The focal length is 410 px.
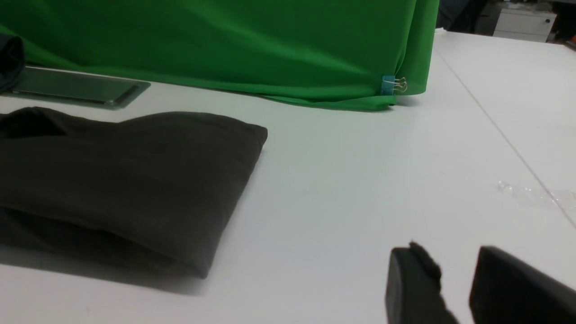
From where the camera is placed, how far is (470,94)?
80.8 cm

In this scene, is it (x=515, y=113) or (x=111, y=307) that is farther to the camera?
(x=515, y=113)

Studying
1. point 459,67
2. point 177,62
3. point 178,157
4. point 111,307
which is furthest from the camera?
point 459,67

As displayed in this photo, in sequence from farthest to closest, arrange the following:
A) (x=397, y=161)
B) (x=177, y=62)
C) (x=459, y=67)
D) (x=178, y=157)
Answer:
(x=459, y=67), (x=177, y=62), (x=397, y=161), (x=178, y=157)

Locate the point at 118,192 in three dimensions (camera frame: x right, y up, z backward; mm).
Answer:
(-146, -19, -337)

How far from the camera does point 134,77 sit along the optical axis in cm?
68.6

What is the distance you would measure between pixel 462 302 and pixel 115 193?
30.2 cm

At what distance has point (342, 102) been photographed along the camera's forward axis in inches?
26.98

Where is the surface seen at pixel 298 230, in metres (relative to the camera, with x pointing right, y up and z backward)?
(0.002, -0.059, -0.398)

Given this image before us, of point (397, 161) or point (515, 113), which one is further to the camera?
point (515, 113)

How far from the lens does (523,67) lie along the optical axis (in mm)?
1022

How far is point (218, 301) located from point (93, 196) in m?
0.131

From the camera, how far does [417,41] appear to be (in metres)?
0.669

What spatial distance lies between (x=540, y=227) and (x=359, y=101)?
0.337 meters

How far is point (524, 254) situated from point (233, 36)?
508 mm

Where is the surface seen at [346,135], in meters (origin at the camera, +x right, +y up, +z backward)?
(0.073, 0.050, -0.597)

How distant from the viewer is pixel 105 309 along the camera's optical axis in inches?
11.71

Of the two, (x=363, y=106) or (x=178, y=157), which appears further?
(x=363, y=106)

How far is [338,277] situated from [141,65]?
515 mm

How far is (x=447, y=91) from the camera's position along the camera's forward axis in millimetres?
810

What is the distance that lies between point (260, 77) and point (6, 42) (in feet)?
1.273

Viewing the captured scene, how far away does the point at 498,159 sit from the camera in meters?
0.579

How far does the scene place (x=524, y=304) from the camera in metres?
0.088
